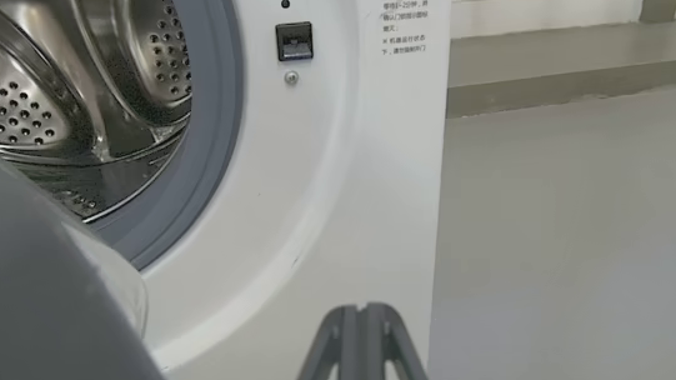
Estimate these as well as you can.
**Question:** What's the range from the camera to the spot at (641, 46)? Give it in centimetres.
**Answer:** Around 140.0 cm.

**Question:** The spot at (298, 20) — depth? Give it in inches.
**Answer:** Around 13.8 in.

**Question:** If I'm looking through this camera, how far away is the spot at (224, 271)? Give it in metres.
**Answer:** Around 0.432 m.

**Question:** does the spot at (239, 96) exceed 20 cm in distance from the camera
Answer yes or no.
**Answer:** Yes.

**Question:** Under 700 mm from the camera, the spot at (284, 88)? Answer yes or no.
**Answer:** Yes.

